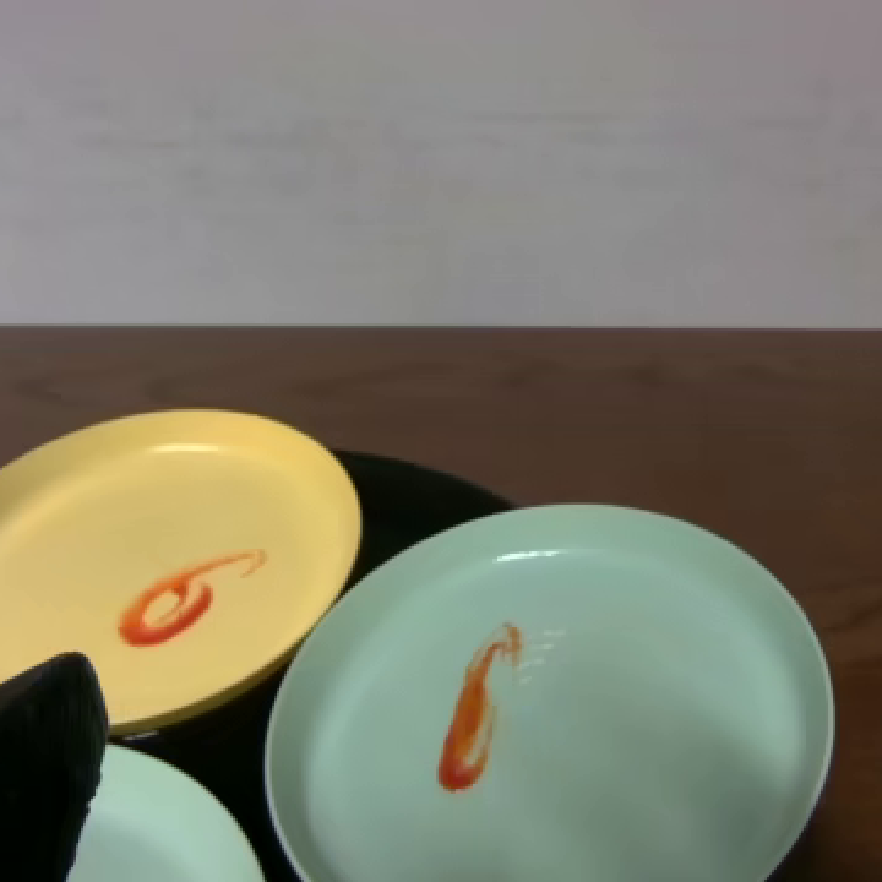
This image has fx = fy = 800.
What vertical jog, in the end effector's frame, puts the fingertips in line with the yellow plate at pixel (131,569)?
down: 5.0 inches
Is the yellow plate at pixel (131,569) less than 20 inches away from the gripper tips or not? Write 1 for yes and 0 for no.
1
